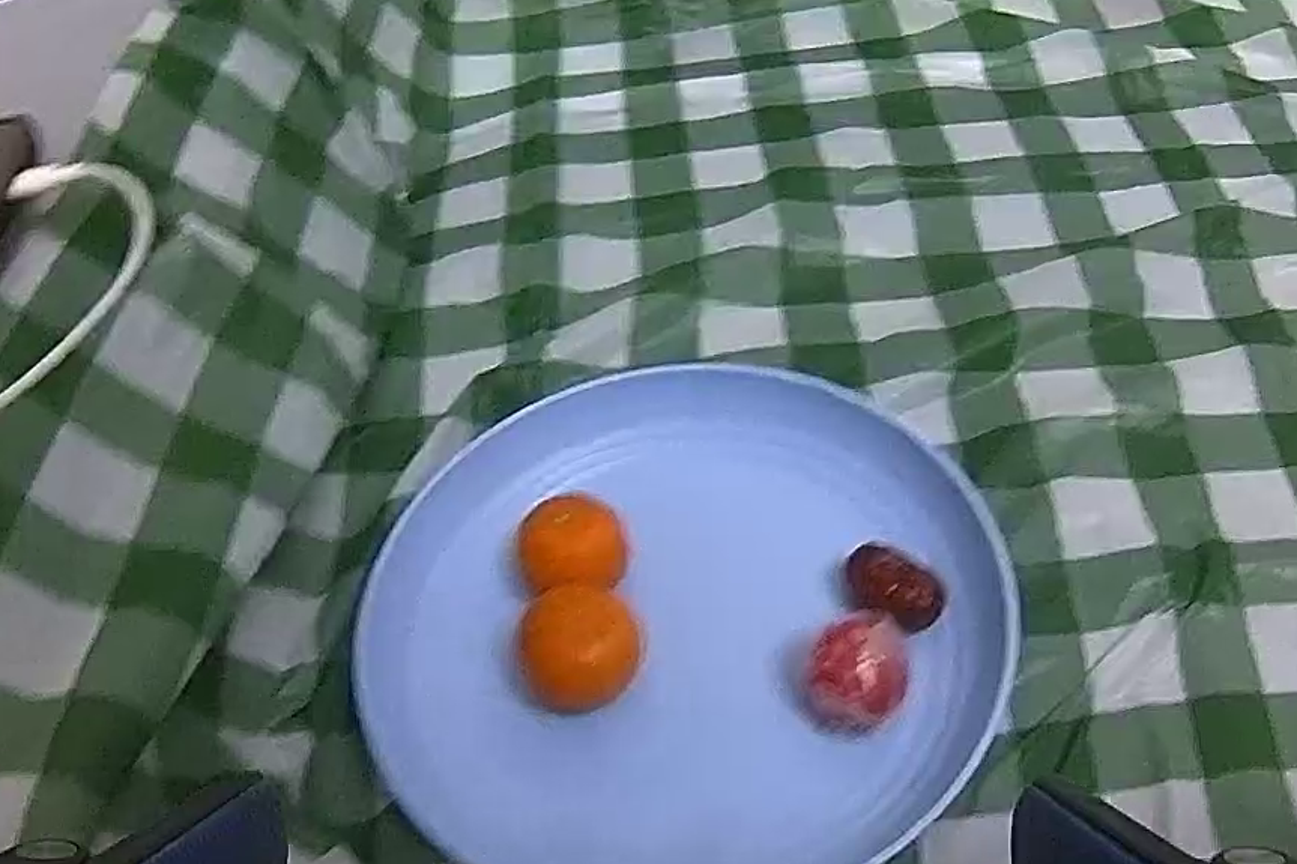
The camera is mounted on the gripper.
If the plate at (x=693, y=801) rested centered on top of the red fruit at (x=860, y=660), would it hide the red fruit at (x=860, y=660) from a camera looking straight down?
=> yes
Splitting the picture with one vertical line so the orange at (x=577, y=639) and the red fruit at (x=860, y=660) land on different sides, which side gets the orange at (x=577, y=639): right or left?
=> left
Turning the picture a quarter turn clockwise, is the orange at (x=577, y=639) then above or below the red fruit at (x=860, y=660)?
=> above
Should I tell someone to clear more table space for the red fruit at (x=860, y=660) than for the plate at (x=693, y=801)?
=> no
